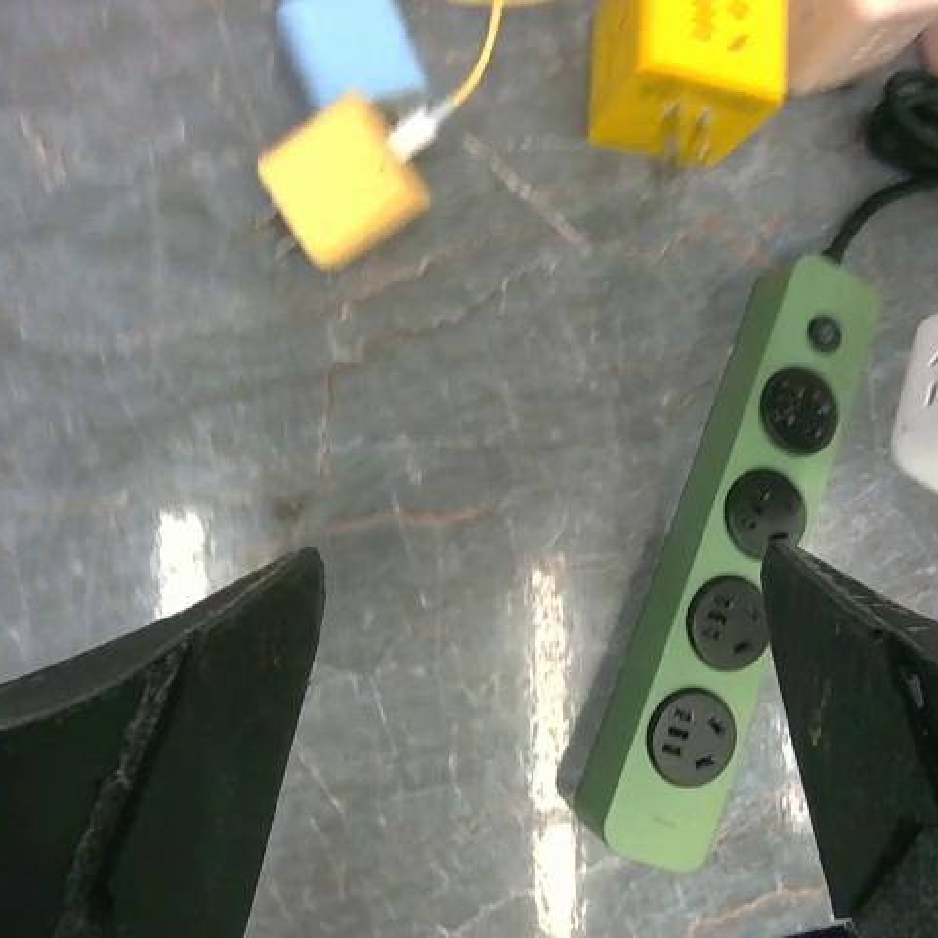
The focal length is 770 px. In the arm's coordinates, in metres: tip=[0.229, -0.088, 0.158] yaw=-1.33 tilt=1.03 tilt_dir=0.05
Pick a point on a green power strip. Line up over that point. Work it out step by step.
Green power strip: pixel (663, 763)
Spot straight below the gripper: (428, 566)
Error right in the picture: about 0.083 m
Error up in the picture: about -0.072 m
Picture right, in the arm's axes = (cos(yaw), sin(yaw)) = (cos(-1.33), sin(-1.33)) = (0.238, -0.971)
Picture up, in the arm's axes = (-sin(yaw), cos(yaw)) = (0.971, 0.238)
Move = error right * picture right + error up * picture up = 0.083 * (0.238, -0.971) + (-0.072) * (0.971, 0.238) = (-0.050, -0.098) m
Target = tip + move = (0.229, -0.088) + (-0.050, -0.098) = (0.179, -0.186) m
Distance to move = sqrt((-0.050)^2 + (-0.098)^2) = 0.110 m
Already lined up (within 0.02 m)? 0.110 >= 0.02, so no
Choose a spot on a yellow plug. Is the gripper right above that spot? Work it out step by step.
Yellow plug: pixel (688, 73)
Spot straight below the gripper: (428, 566)
Error right in the picture: about 0.080 m
Error up in the picture: about 0.173 m
Picture right, in the arm's axes = (cos(yaw), sin(yaw)) = (cos(-1.33), sin(-1.33)) = (0.238, -0.971)
Picture up, in the arm's axes = (-sin(yaw), cos(yaw)) = (0.971, 0.238)
Move = error right * picture right + error up * picture up = 0.080 * (0.238, -0.971) + 0.173 * (0.971, 0.238) = (0.187, -0.037) m
Target = tip + move = (0.229, -0.088) + (0.187, -0.037) = (0.416, -0.125) m
Distance to move = sqrt(0.187^2 + (-0.037)^2) = 0.191 m
Lined up (within 0.02 m)? 0.191 >= 0.02, so no
